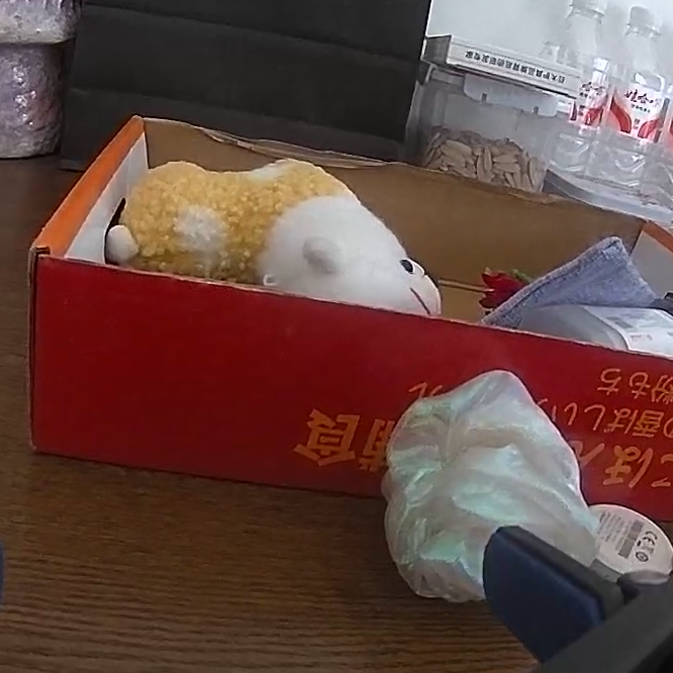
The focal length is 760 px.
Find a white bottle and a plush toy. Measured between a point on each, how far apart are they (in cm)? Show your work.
White bottle: pixel (577, 43), depth ≈ 59.1 cm
Plush toy: pixel (285, 226), depth ≈ 28.6 cm
Difference in the image plane ≈ 36.3 cm
Depth difference = 59.1 - 28.6 = 30.5 cm
Distance = sqrt(difference in the image plane^2 + depth difference^2) = sqrt(36.3^2 + 30.5^2) = 47.4 cm
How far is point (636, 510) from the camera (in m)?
0.25
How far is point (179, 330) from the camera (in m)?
0.22
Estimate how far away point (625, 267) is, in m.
0.24
